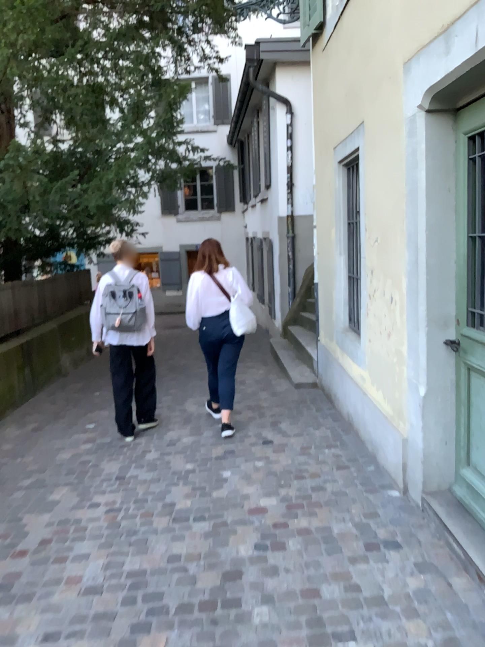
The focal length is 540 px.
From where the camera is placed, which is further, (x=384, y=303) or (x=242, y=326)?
(x=242, y=326)

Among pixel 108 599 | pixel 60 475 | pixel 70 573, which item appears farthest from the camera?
pixel 60 475

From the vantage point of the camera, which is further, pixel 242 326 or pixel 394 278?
pixel 242 326

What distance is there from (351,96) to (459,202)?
5.36ft

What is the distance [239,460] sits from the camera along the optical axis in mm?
4000

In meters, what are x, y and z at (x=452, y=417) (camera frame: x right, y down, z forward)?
(1.10, 0.53, 2.83)

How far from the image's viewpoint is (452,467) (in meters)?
2.88

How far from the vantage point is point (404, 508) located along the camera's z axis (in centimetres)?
302

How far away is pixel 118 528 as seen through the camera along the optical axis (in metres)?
3.11

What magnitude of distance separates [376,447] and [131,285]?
231 cm

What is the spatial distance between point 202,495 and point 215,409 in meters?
1.46

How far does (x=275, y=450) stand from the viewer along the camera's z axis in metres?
4.15

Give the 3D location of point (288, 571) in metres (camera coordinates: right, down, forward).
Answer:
(0.22, 1.19, 2.53)

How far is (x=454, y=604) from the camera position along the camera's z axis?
2199 mm

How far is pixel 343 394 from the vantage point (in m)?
4.80

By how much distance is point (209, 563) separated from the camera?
8.71 feet

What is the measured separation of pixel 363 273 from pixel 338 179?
1.19m

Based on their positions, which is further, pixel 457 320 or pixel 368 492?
pixel 368 492

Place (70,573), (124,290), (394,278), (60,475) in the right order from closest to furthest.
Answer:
(70,573) < (394,278) < (60,475) < (124,290)

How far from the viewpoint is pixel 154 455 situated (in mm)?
4266

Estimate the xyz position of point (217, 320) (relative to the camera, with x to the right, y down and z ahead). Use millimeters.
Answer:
(-204, 39, 4555)

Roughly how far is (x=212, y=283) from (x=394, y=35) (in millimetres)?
2332

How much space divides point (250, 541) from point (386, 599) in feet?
2.61
